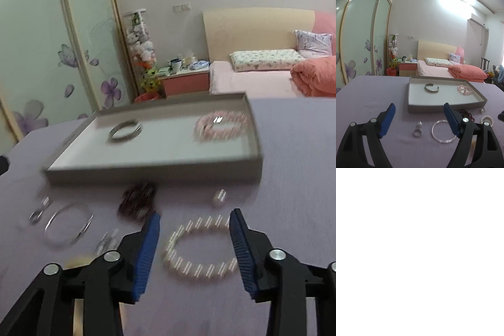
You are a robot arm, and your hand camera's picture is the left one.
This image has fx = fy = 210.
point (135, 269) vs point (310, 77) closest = point (135, 269)
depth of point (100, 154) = 35.9 cm
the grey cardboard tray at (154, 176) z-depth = 24.5 cm
